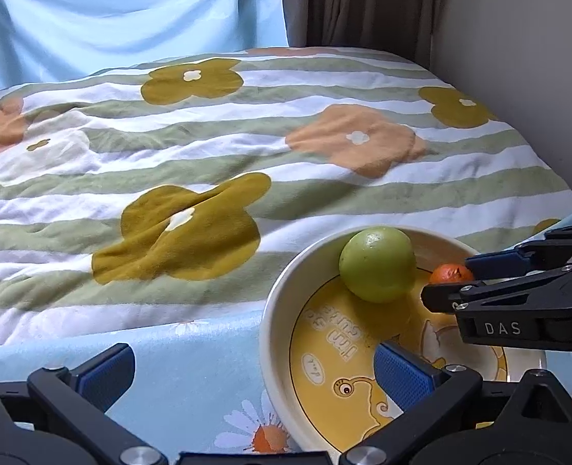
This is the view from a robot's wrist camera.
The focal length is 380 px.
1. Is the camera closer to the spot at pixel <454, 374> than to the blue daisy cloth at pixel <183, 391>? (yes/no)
yes
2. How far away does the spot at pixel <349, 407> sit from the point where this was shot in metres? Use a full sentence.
The spot at pixel <349, 407> is at a depth of 0.221 metres.
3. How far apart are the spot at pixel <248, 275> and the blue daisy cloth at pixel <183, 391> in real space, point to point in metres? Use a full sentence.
distance from the spot at pixel <248, 275> to the blue daisy cloth at pixel <183, 391> is roughly 0.295 metres
